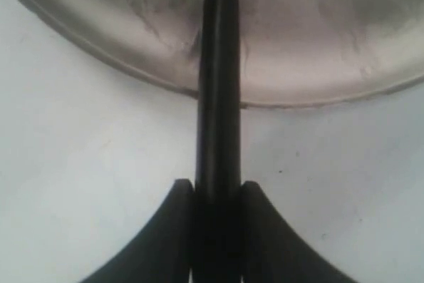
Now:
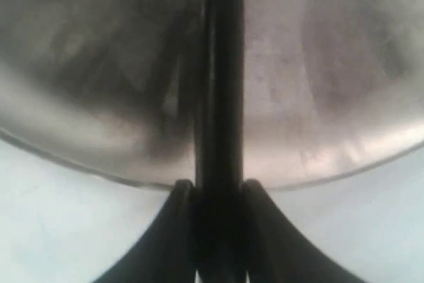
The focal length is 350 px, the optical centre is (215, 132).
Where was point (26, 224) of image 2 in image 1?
[108, 203]
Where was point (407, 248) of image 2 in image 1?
out of view
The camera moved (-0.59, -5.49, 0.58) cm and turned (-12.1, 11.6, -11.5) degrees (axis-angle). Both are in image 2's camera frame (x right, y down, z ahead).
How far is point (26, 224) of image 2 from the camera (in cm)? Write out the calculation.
Match in image 1: (108, 203)
Lens distortion: small
Corrected for the turn = (108, 203) rotated by (12.1, -11.6, 11.5) degrees = (21, 100)
Shift in y = 100 - 224 = -124 px
Pixels from centre = 100 - 132 = -32 px
Depth = (focal length * move down - pixels from centre * move ahead) / shift = (350 * (-5.49) - (-32) * 0.58) / (-124) = (-1921.5 - (-18.56)) / (-124) = -1902.94 / (-124) = 15.3 cm
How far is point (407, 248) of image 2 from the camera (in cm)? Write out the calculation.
Match in image 1: out of view, so can't triangulate
Depth ≈ 20.4 cm
